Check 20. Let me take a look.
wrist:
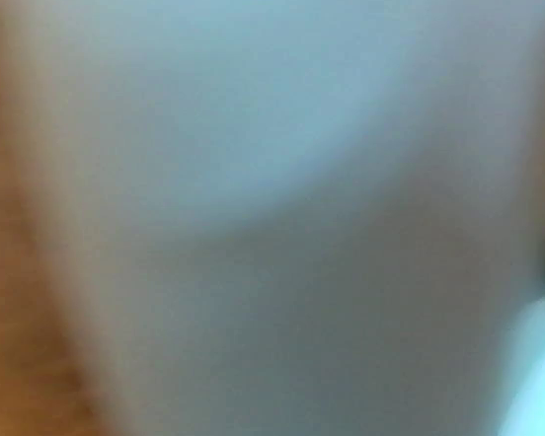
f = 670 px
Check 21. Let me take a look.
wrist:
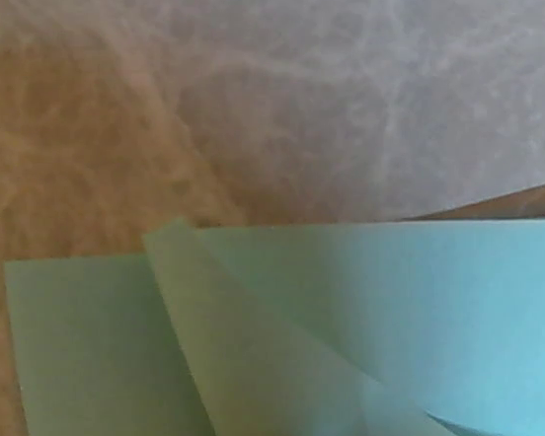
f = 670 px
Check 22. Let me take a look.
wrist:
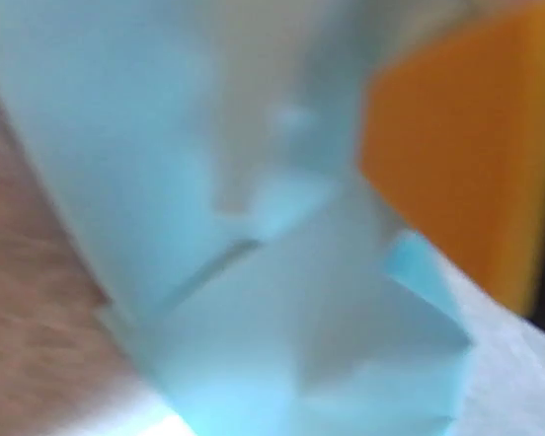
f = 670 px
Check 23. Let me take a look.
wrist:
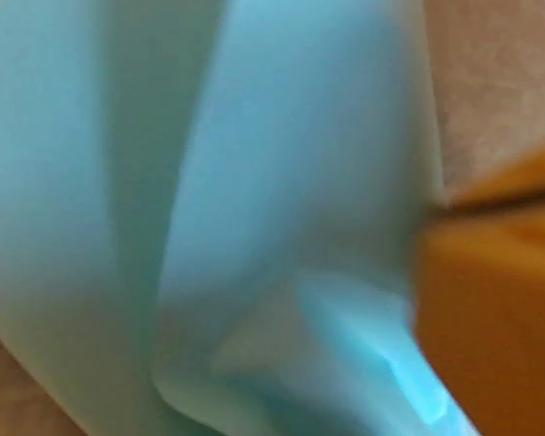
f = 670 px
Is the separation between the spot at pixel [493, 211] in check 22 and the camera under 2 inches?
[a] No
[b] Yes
[a]
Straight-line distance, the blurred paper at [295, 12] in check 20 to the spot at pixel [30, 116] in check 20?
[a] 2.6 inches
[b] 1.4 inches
[b]
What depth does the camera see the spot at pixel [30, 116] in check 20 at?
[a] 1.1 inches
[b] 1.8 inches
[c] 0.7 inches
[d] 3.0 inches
[d]
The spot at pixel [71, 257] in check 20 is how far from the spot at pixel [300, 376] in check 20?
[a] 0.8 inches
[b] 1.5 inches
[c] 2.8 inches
[b]
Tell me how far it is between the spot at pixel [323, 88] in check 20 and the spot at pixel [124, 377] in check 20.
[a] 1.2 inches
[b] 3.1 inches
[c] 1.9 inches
[c]
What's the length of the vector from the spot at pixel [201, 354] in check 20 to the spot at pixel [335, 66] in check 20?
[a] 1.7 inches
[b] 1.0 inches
[a]
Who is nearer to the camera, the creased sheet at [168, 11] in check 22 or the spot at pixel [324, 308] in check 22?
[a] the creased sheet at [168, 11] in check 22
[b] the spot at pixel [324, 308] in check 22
[a]
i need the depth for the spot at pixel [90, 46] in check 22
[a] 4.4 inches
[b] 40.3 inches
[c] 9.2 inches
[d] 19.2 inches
[a]
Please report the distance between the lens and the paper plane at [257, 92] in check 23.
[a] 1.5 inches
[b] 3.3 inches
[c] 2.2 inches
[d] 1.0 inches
[b]
